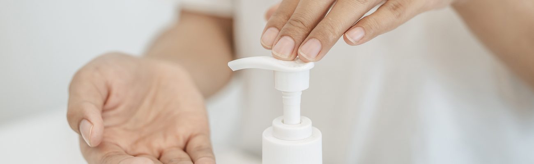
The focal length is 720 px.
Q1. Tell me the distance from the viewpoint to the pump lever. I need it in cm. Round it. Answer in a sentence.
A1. In this image, the depth of the pump lever is roughly 42 centimetres.

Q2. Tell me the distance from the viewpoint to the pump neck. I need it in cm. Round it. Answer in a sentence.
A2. In this image, the depth of the pump neck is roughly 43 centimetres.

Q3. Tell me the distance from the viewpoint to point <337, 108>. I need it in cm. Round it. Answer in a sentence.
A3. In this image, the depth of point <337, 108> is roughly 63 centimetres.

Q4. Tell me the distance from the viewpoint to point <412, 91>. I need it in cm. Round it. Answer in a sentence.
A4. In this image, the depth of point <412, 91> is roughly 59 centimetres.

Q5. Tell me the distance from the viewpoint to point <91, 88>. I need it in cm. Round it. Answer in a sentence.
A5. In this image, the depth of point <91, 88> is roughly 49 centimetres.

